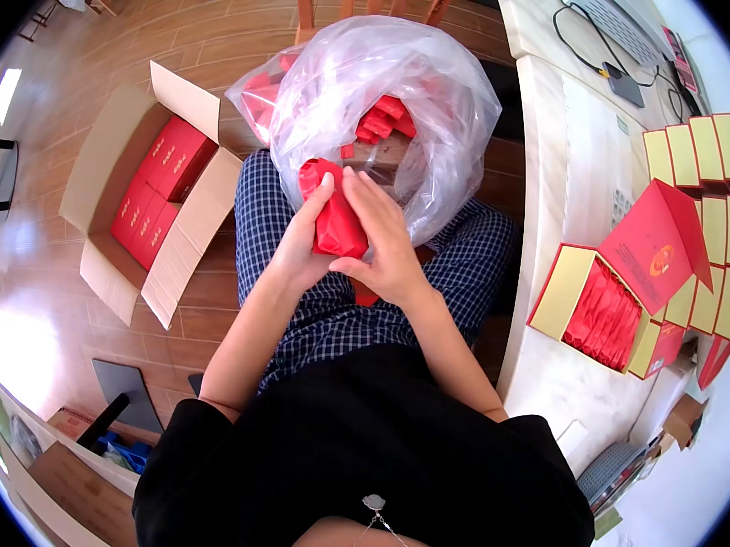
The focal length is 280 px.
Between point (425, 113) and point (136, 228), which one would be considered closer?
point (425, 113)

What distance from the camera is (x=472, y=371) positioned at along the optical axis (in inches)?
13.07

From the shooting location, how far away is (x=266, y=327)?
0.299 metres

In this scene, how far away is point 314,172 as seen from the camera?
291 millimetres

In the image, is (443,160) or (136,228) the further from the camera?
(136,228)

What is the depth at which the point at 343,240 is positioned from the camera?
0.906 feet

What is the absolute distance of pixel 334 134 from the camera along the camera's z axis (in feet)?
1.167

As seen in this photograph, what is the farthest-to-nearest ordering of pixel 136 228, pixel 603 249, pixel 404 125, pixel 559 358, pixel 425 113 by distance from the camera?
pixel 136 228, pixel 404 125, pixel 425 113, pixel 559 358, pixel 603 249

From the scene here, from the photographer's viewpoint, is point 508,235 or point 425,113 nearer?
point 425,113

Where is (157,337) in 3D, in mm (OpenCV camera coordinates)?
(-872, 266, 923)

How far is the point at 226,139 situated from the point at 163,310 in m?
0.647

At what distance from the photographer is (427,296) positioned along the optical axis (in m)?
0.314

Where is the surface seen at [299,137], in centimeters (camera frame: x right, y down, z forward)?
(-8.9, -18.6, 34.6)

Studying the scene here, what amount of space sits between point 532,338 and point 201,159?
1.011 m

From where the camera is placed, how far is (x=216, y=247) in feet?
3.308

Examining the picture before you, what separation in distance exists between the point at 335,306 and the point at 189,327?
32.86 inches

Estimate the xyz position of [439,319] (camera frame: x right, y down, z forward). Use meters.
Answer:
(0.089, 0.055, 0.325)

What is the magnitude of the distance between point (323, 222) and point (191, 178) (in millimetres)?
819

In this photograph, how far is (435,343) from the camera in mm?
328

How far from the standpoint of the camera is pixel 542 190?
0.293 metres

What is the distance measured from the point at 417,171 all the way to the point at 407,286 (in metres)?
0.313

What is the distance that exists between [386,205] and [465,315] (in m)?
0.292

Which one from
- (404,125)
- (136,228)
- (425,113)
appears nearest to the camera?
(425,113)
